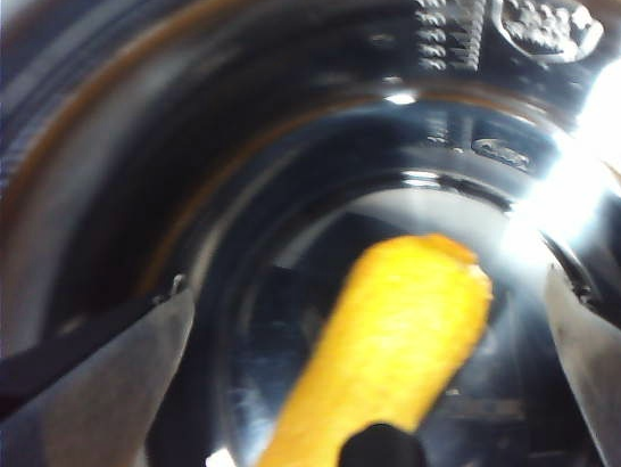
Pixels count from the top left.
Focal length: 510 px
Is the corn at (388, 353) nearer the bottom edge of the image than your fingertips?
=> yes
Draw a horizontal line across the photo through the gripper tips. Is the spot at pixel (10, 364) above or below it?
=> below
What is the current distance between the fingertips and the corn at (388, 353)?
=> 0.018 metres
